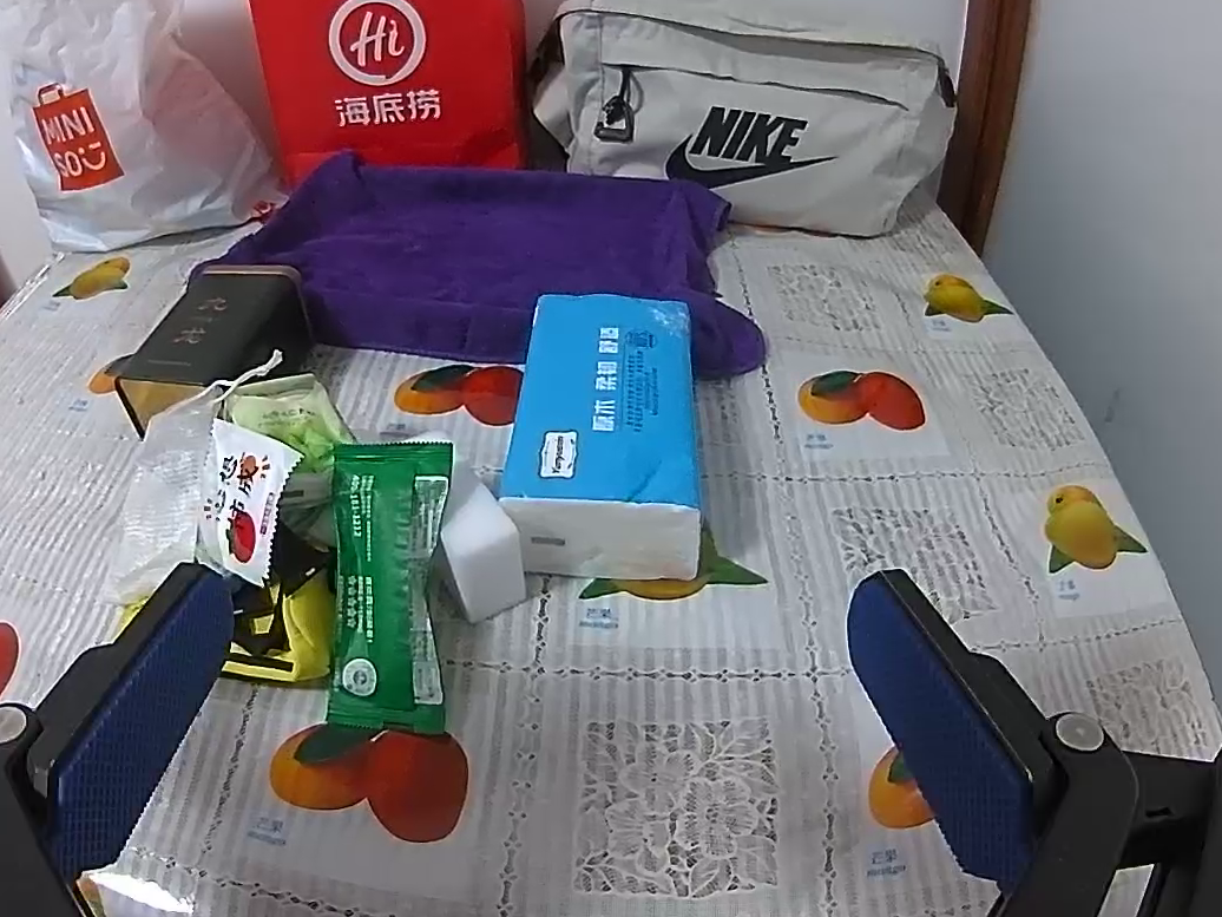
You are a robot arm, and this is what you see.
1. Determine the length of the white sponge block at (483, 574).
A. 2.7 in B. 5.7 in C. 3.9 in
A
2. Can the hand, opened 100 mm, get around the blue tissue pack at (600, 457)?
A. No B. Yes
B
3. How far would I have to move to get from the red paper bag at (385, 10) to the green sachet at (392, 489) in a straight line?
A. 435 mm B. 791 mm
A
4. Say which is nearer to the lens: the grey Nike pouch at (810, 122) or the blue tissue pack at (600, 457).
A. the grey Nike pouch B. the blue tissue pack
B
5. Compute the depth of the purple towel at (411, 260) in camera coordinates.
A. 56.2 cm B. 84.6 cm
A
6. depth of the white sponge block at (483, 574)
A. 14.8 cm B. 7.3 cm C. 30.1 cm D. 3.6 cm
C
